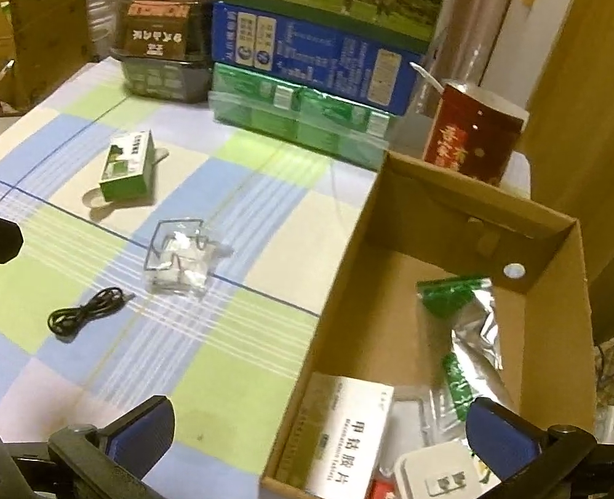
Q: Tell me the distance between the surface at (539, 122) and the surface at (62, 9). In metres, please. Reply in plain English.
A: The distance from the surface at (539, 122) to the surface at (62, 9) is 1.397 metres.
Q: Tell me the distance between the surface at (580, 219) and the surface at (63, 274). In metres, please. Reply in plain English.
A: The distance from the surface at (580, 219) to the surface at (63, 274) is 0.841 metres.
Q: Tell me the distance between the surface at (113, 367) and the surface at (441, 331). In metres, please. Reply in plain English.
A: The distance from the surface at (113, 367) to the surface at (441, 331) is 0.313 metres.
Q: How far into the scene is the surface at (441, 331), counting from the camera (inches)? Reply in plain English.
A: From the lens, the surface at (441, 331) is about 16.6 inches away.
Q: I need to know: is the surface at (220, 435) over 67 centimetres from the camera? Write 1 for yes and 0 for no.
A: 0
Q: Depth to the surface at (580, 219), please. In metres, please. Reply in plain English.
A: The distance from the camera to the surface at (580, 219) is 0.760 metres.
